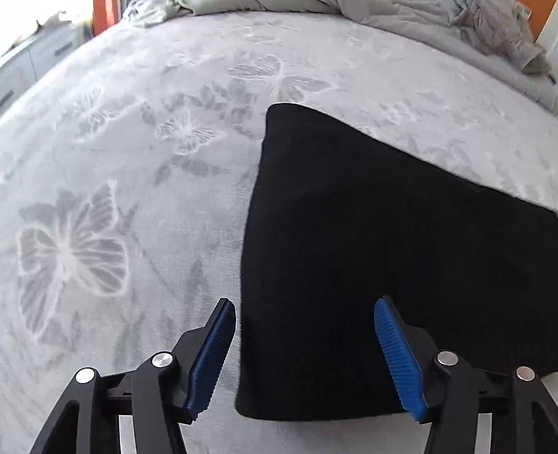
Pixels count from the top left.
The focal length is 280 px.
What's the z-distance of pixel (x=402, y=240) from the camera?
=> approx. 179 millimeters
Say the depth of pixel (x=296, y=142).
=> approx. 226 millimeters
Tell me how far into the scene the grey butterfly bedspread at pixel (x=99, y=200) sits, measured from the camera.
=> approx. 221 millimeters
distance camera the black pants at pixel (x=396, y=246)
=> approx. 176 millimeters
